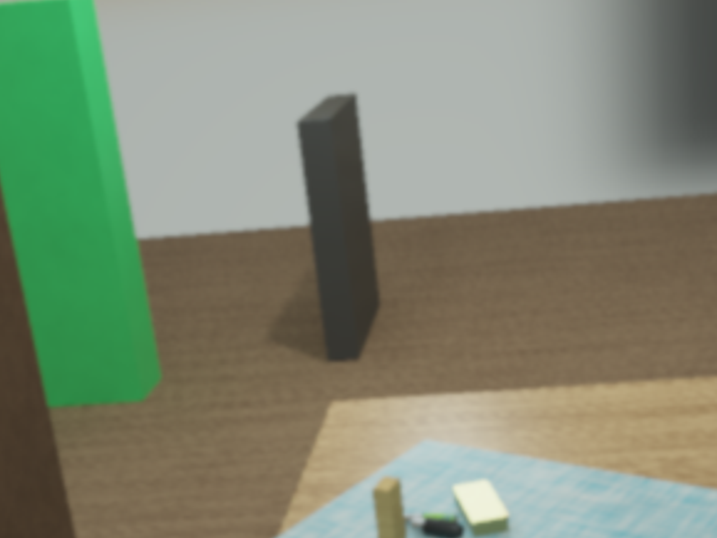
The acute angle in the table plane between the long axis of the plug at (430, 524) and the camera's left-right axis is 33°.
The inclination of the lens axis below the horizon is 14°.
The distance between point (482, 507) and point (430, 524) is 5.0 cm.
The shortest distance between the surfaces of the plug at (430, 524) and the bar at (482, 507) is 0.6 cm.
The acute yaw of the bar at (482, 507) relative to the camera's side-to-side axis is 82°.
